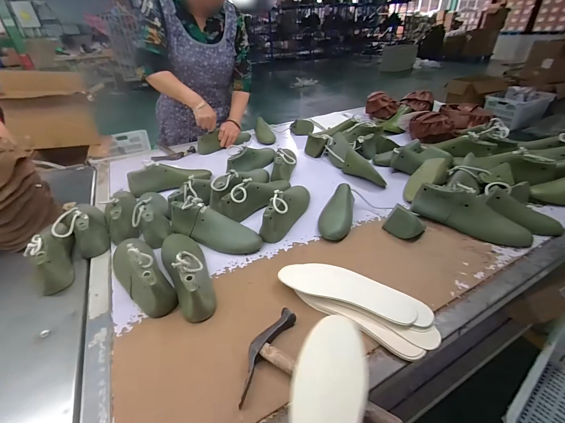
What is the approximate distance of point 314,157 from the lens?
1.074 meters

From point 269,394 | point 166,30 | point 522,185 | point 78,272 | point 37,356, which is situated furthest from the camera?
point 166,30

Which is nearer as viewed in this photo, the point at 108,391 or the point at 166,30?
the point at 108,391

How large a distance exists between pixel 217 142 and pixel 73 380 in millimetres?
896

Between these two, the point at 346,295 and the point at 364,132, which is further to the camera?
the point at 364,132

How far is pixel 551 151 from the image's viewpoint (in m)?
0.902

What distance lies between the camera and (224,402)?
39.7 cm

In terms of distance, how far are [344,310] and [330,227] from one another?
22.0cm

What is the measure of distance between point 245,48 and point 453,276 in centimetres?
111.2

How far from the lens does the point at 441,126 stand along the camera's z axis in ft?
3.192

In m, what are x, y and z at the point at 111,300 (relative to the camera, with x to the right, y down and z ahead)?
(-0.340, 0.177, 0.555)

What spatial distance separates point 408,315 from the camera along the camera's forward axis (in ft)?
1.555

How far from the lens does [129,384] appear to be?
42.3cm

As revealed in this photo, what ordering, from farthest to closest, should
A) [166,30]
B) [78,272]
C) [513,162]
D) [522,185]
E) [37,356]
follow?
[166,30], [513,162], [522,185], [78,272], [37,356]

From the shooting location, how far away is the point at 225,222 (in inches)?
25.80

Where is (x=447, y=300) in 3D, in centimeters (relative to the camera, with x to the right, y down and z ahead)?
(31.1, 16.8, 52.3)

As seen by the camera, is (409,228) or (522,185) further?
(522,185)

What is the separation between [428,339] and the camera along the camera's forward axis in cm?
44.6

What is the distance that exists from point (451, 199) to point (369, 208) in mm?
198

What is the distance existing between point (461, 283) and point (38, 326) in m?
0.807

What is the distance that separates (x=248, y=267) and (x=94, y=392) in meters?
0.323

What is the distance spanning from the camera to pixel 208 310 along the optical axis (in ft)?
1.640

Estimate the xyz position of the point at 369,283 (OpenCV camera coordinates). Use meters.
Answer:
(0.168, 0.140, 0.538)
